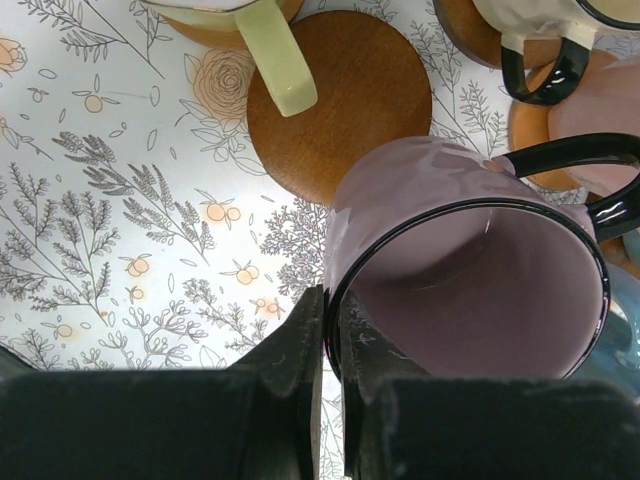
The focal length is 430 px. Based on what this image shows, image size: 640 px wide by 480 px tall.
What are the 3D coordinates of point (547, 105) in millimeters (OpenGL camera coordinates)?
(106, 63, -196)

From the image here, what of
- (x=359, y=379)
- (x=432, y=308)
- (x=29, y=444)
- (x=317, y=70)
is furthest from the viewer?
(x=317, y=70)

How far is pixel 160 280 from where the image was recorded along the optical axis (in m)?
0.284

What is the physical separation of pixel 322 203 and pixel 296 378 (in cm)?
20.5

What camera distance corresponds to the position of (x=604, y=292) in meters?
0.127

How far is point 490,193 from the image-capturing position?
0.115 m

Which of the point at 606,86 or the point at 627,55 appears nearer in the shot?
the point at 606,86

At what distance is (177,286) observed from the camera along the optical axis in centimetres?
28.7

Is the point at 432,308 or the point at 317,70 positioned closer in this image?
the point at 432,308

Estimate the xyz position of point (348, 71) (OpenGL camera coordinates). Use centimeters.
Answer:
(1.6, 9.5, -24.3)

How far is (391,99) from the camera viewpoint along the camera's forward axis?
9.87 inches

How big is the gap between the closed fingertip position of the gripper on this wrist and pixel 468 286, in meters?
0.065

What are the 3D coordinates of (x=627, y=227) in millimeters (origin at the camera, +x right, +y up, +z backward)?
(95, 4, -127)

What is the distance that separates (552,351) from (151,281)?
0.236 metres

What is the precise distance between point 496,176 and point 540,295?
0.173 feet

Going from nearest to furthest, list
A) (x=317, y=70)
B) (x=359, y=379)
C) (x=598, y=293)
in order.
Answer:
(x=359, y=379) < (x=598, y=293) < (x=317, y=70)

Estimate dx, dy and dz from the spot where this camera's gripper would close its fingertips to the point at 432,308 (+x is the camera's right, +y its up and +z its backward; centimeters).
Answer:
(4.3, -0.8, -2.9)

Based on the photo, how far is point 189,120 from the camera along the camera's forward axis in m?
0.253

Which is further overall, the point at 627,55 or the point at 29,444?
the point at 627,55

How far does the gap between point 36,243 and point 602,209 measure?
294 millimetres

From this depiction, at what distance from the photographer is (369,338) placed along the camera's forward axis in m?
0.097

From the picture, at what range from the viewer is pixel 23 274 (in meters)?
0.272

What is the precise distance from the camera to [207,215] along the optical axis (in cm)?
27.3

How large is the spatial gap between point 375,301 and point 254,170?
128 mm

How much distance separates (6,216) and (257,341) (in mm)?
172

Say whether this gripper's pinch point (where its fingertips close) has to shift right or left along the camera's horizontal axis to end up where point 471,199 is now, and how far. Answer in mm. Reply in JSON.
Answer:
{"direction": "right", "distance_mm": 36}

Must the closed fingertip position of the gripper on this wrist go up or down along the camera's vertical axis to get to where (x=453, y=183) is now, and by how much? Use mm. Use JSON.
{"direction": "up", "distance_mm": 36}
